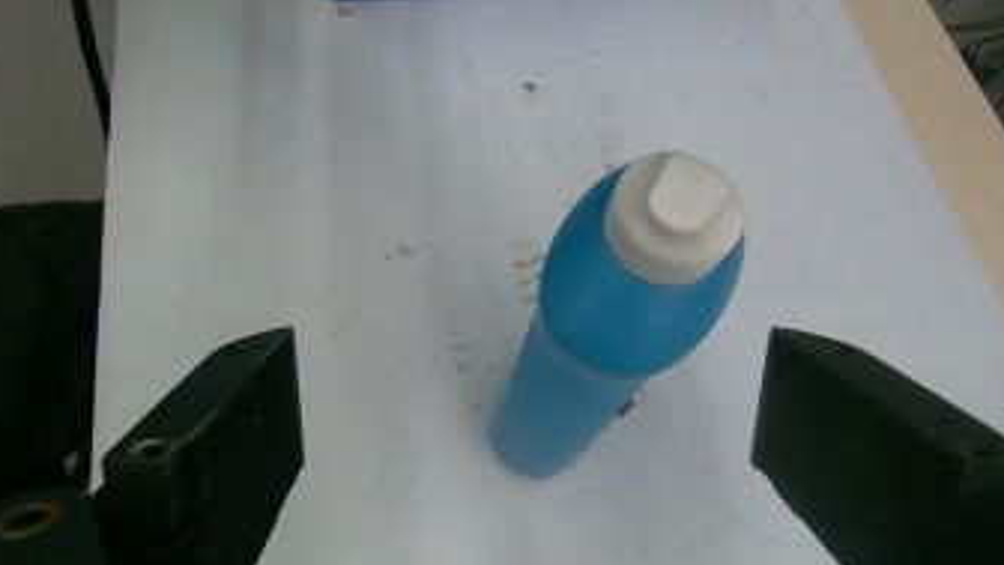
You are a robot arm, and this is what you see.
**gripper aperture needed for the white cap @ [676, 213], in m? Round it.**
0.03 meters.

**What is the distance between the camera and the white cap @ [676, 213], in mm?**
150 millimeters.

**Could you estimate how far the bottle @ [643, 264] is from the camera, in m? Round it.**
0.16 meters.

